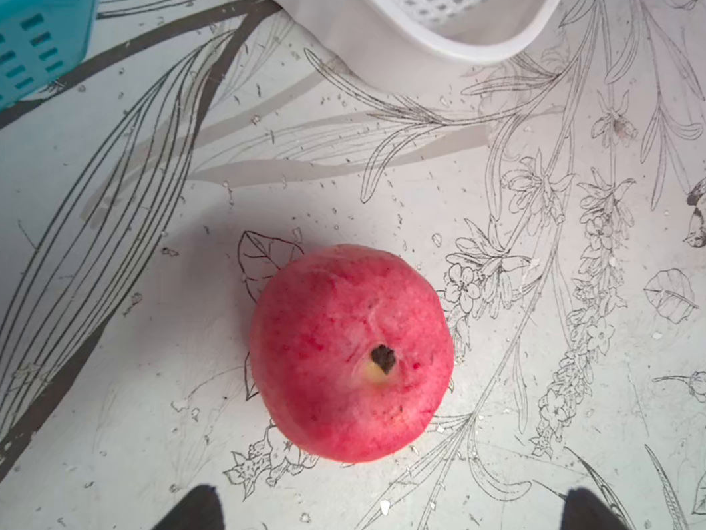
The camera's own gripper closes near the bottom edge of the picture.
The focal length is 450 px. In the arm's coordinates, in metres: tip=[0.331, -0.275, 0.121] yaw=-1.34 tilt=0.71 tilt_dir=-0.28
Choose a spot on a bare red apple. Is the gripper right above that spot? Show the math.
Bare red apple: at (351, 352)
Spot straight below the gripper: (338, 457)
Offset right in the image ≈ 0.001 m
Offset up in the image ≈ 0.031 m
Image right, in the arm's axes = (cos(yaw), sin(yaw)) = (cos(-1.34), sin(-1.34)) = (0.229, -0.973)
Image up, in the arm's axes = (-sin(yaw), cos(yaw)) = (0.973, 0.229)
Move = offset right × image right + offset up × image up = 0.001 × (0.229, -0.973) + 0.031 × (0.973, 0.229) = (0.030, 0.006) m
Goal = tip + move = (0.331, -0.275) + (0.030, 0.006) = (0.361, -0.269) m
Distance to move = √(0.030² + 0.006²) = 0.031 m
Lined up (within 0.02 m)? 0.031 ≥ 0.02, so no
